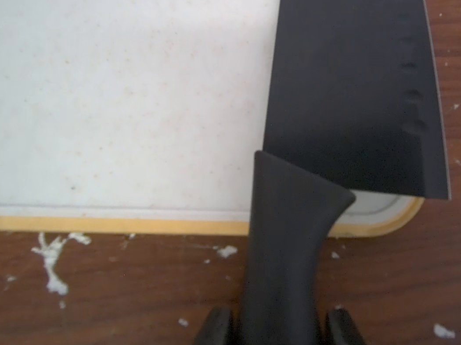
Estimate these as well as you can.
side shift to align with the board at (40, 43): 10.2 centimeters to the left
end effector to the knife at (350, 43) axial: 6.7 centimeters
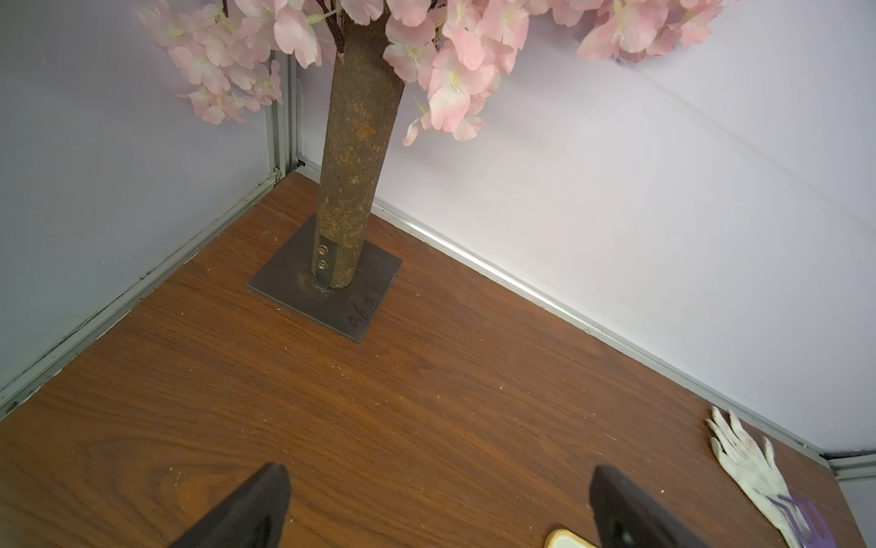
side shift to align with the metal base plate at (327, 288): 14.0 centimeters to the left
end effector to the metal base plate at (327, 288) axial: 28.6 centimeters
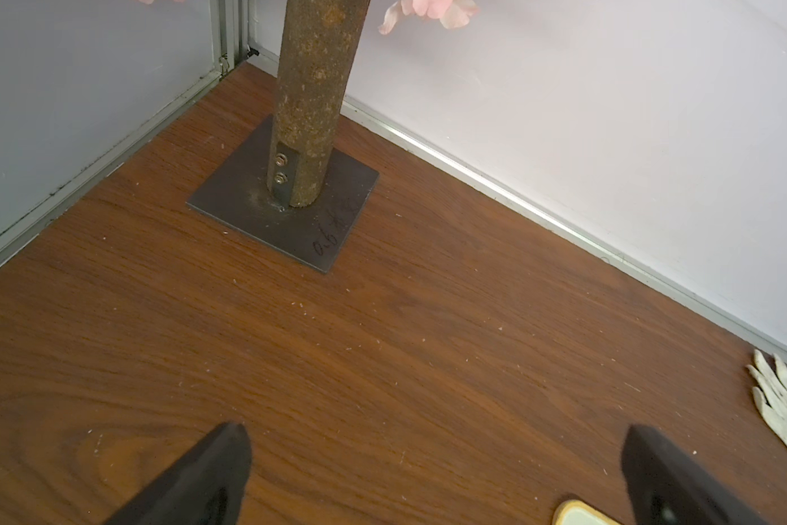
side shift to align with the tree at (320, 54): 7.9 centimeters to the left
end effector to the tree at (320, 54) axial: 21.8 centimeters
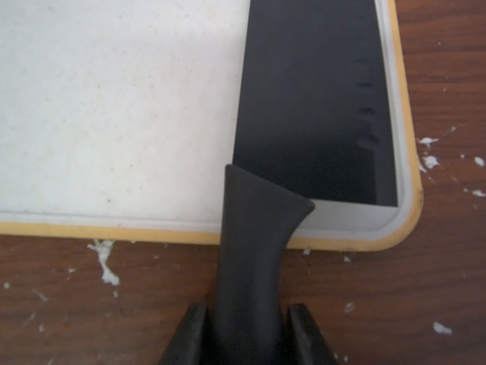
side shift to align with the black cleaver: 3.6 centimeters to the right
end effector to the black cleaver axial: 6.4 centimeters
